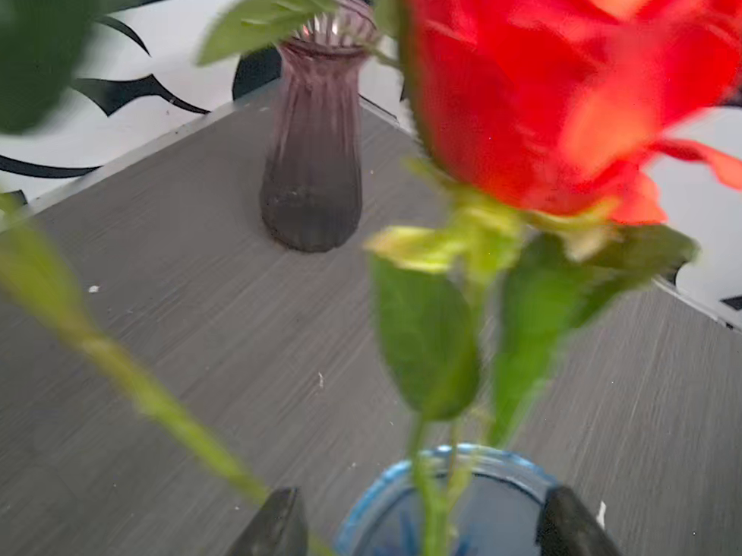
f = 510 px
**Given that the vase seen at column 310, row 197 won't move, must the red rose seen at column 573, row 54 go left or right to reach it?**
Left.

**To narrow the gap to the red rose, which vertical direction should the gripper move in the picture?**
Up.

**To get to the vase, which way along the depth axis does the red rose move, closer to the camera or farther from it?**
Farther.

